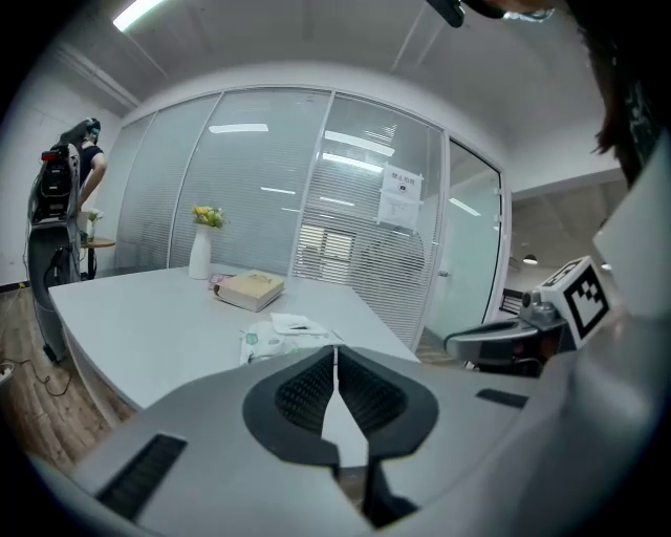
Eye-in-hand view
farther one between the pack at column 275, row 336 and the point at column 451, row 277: the point at column 451, row 277
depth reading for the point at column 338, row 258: 111.6 cm
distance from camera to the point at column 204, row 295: 43.0 cm
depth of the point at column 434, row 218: 118.2 cm
